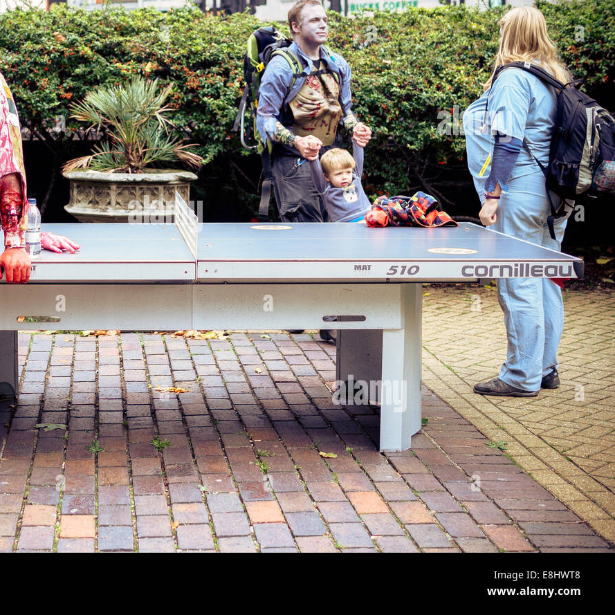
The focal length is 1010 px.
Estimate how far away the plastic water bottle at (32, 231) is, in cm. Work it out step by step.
Edge pixels: (32, 198), (33, 257)
Actual size ~ 27.6 cm
Apparent size = sqrt((33 - 32)**2 + (257 - 198)**2) = 59 px
Depth = focal length * actual size / apparent size = 1010 * 27.6 / 59 = 472.5 cm
